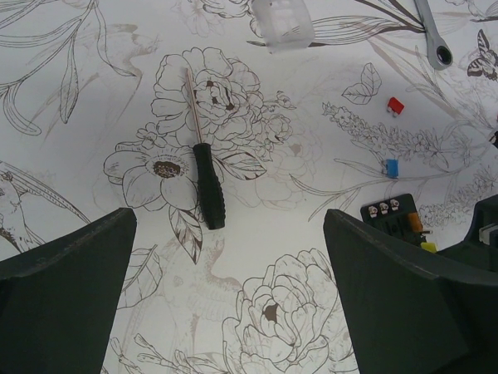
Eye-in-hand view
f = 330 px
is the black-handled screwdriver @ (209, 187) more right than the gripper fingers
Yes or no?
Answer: no
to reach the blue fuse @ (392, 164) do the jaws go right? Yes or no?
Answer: yes
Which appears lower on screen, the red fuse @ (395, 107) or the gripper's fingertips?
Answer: the gripper's fingertips
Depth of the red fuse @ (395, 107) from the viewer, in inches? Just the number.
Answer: 14.8
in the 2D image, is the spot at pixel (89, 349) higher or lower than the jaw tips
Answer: lower
